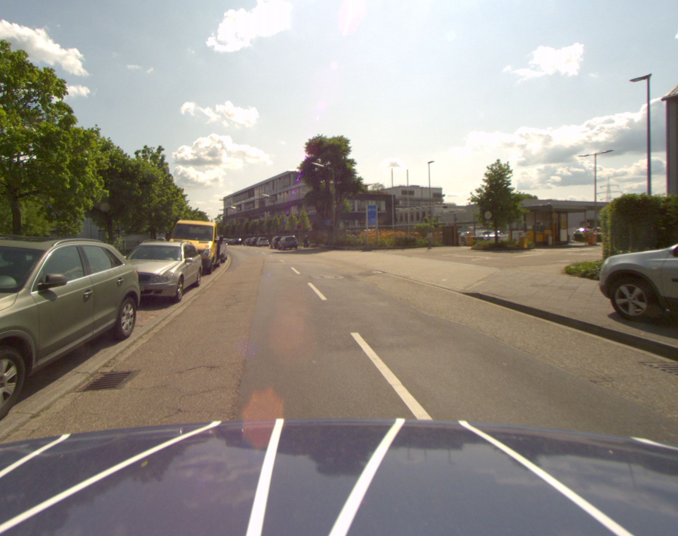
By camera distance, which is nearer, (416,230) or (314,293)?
(314,293)

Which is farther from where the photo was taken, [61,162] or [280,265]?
[280,265]

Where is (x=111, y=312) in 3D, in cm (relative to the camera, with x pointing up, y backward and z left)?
(-65, -467, 325)

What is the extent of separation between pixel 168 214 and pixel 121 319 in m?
22.1

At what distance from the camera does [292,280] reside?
1294 cm

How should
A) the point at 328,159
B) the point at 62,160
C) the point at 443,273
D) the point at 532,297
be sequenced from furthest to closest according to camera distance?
the point at 328,159
the point at 443,273
the point at 62,160
the point at 532,297

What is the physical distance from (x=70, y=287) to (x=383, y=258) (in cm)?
2100

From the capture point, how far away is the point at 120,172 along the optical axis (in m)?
19.5

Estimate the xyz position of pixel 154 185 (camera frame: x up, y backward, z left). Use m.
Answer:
(5.23, -20.86, 11.87)

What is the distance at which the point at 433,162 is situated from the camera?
119ft

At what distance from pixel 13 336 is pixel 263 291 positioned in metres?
7.81

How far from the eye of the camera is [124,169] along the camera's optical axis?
1801 cm

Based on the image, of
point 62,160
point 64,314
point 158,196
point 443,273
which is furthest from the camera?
point 158,196

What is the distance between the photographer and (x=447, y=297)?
33.1ft

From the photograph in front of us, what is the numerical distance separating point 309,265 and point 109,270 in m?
14.8

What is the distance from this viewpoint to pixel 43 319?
10.7ft

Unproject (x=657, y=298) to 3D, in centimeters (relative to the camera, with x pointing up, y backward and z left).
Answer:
(-38, -588, -435)

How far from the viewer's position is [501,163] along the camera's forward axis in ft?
98.5

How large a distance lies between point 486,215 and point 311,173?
19.6 meters

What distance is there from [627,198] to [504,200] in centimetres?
1809

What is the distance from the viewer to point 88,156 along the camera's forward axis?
12627mm

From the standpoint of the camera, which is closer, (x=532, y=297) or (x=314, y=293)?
(x=532, y=297)

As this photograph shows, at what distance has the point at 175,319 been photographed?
731cm
